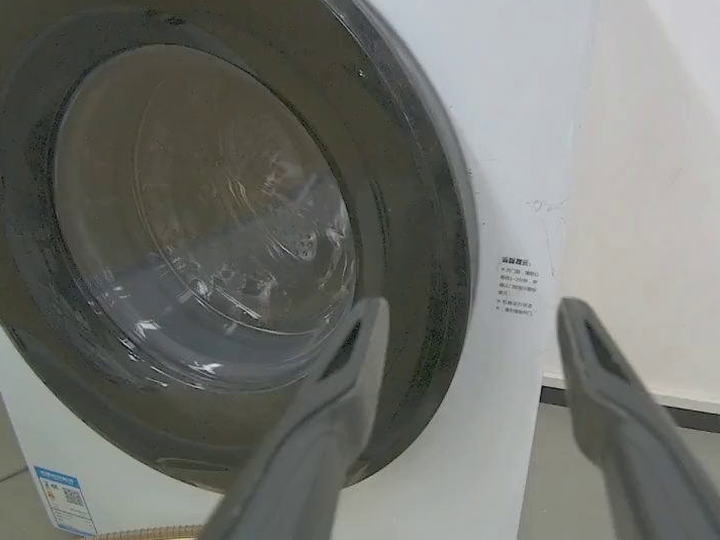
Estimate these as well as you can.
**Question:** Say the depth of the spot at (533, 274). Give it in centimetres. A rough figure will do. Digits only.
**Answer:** 36

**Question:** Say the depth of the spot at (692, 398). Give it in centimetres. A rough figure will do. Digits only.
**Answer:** 84

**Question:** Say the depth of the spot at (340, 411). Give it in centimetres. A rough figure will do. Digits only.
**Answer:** 9

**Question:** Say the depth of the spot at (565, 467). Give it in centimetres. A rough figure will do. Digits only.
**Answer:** 81

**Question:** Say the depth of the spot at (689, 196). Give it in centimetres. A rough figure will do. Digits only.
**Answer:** 73

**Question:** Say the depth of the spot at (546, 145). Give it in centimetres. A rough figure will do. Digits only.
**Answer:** 32

